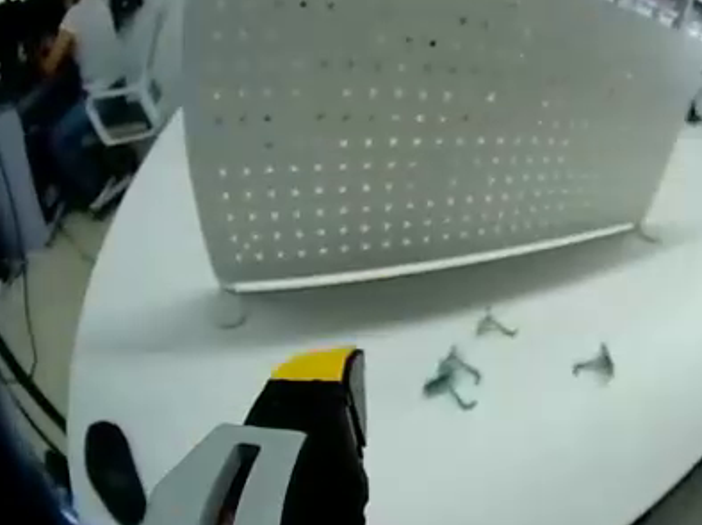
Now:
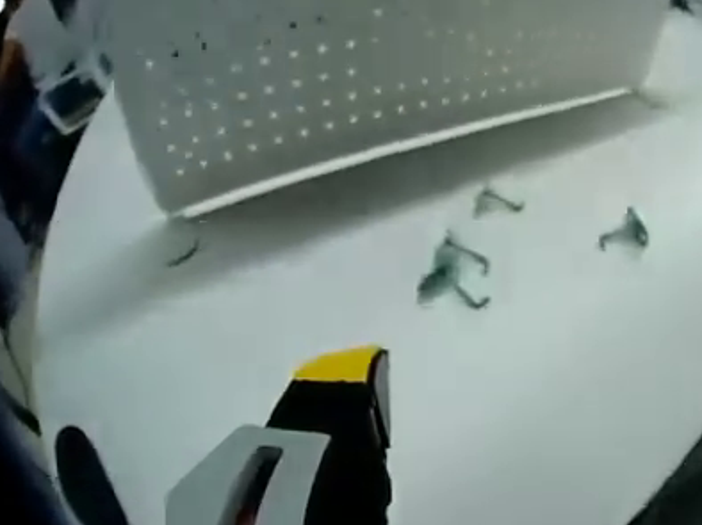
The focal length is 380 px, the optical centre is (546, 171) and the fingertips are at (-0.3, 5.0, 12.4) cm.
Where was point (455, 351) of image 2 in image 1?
[443, 443]
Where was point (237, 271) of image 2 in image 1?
[276, 346]
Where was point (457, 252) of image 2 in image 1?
[457, 364]
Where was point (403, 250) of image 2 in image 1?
[414, 355]
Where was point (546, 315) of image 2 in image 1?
[518, 423]
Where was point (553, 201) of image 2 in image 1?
[542, 331]
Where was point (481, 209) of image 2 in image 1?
[481, 331]
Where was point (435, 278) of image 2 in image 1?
[437, 383]
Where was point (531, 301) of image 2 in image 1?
[511, 413]
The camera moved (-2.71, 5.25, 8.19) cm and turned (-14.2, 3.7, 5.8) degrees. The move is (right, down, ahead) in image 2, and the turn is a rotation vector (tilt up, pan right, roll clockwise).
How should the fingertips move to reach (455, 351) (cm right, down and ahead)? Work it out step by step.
In image 1: (443, 443)
Lens distortion: too large to triangulate
Depth by eye: about 22.5 cm
Right of the camera: about -6.0 cm
Down from the camera: about 11.9 cm
Offset = (right, down, depth) - fingertips = (-6.0, 11.9, 22.5) - (-0.3, 5.0, 12.4) = (-5.7, 6.9, 10.1) cm
Would closing now pinch that exact spot? no
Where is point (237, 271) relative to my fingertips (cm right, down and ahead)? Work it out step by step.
In image 1: (276, 346)
Lens distortion: too large to triangulate
Depth by eye: about 21.7 cm
Right of the camera: about -24.3 cm
Down from the camera: about 7.9 cm
Offset = (right, down, depth) - fingertips = (-24.3, 7.9, 21.7) - (-0.3, 5.0, 12.4) = (-24.0, 2.9, 9.3) cm
Would closing now pinch that exact spot? no
